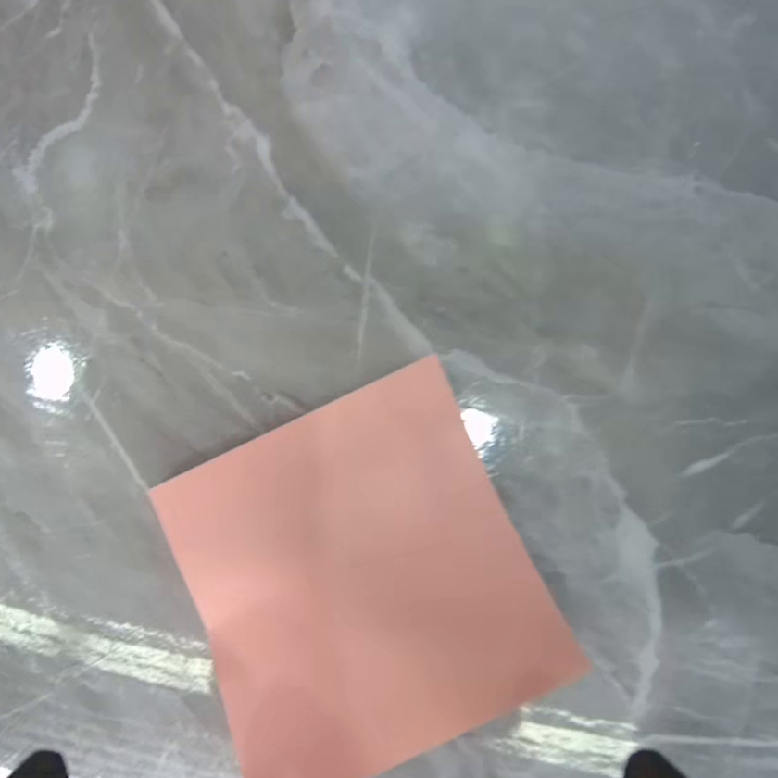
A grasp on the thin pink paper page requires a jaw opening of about 8 centimeters.
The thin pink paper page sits 15 centimeters from the camera.
